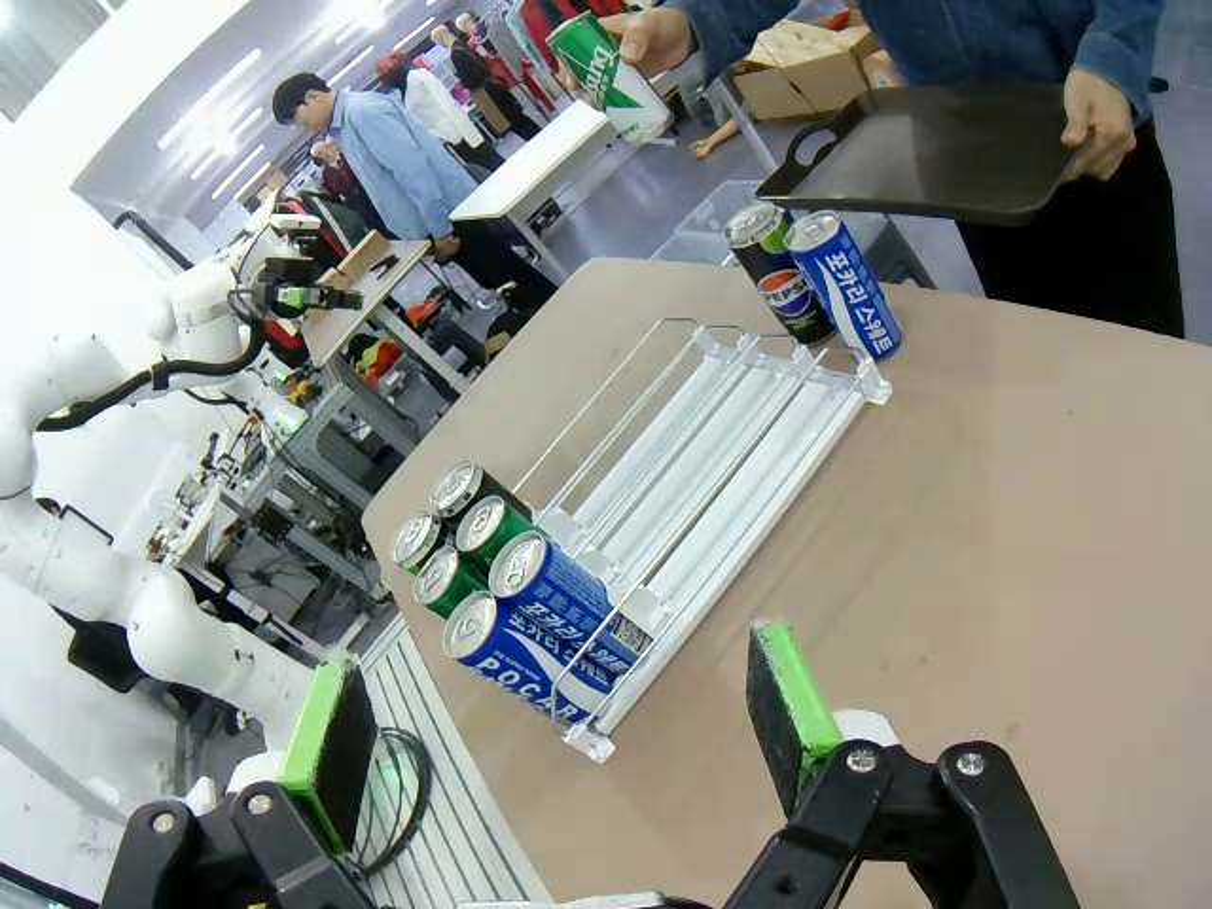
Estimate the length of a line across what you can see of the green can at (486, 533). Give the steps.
Real size ~ 5.4 cm
Edges: (464, 557), (513, 507)
Apparent size = sqrt((513 - 464)**2 + (557 - 507)**2) = 70 px
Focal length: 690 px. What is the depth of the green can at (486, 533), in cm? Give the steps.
Distance from the camera = focal length * real size / apparent size = 690 * 5.4 / 70 = 53.2 cm
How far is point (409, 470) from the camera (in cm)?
106.0
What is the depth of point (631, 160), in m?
4.155
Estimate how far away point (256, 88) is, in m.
3.604
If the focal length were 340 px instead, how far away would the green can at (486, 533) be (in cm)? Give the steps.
Distance from the camera = focal length * real size / apparent size = 340 * 5.4 / 70 = 26.2 cm
